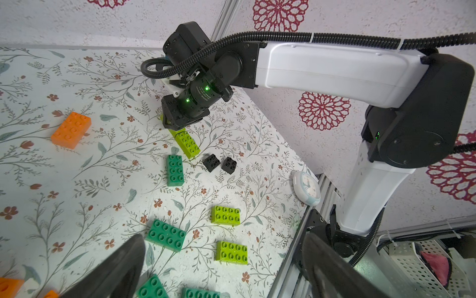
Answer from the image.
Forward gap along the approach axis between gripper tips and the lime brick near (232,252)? 14.7cm
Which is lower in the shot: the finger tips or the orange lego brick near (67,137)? the finger tips
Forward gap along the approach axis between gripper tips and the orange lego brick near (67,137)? 21.0cm
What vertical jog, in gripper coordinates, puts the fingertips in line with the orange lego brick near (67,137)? down 3.1cm
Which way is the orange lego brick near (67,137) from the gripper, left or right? left
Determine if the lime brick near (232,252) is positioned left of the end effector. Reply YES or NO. NO
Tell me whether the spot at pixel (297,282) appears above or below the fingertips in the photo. below
